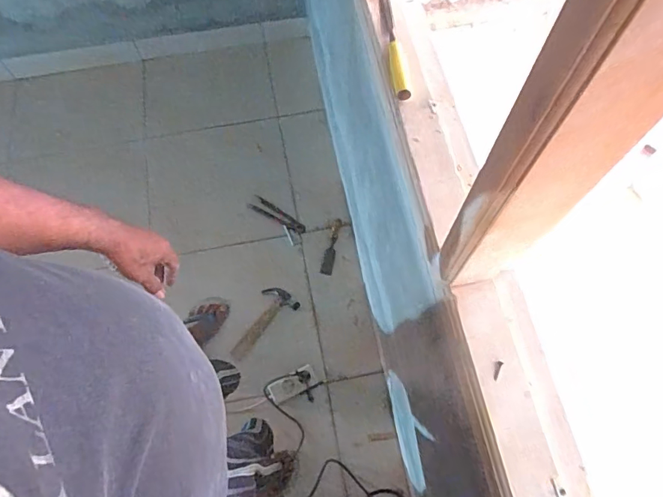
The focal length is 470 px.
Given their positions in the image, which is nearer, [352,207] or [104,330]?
[104,330]

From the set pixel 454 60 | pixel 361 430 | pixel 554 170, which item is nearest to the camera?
pixel 554 170

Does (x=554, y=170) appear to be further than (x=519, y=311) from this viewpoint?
No

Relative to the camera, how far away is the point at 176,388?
35.5cm

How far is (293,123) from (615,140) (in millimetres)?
1528

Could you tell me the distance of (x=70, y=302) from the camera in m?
0.309

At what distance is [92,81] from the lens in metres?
1.912

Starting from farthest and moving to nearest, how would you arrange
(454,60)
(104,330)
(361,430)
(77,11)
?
1. (454,60)
2. (77,11)
3. (361,430)
4. (104,330)

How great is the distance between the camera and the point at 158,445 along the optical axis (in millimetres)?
318

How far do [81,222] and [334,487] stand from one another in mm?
1049

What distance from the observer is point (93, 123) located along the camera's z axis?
74.59 inches

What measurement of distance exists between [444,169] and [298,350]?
2.944 ft

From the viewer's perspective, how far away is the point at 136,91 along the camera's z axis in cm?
193.0

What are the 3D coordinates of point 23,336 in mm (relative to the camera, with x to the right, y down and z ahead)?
(-171, 49, 258)

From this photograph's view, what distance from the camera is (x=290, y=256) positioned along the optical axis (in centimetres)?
154.5

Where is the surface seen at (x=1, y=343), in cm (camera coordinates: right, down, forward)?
(-17.2, 4.9, 24.3)

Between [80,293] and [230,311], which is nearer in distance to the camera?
[80,293]

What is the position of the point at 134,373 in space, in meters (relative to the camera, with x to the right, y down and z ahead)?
(-0.135, 0.086, 0.319)

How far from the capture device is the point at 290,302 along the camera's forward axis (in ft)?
4.815

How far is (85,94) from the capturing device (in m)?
1.909

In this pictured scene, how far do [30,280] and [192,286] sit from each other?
1.253m

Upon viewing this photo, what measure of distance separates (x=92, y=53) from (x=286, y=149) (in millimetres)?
874

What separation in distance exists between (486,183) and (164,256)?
448mm
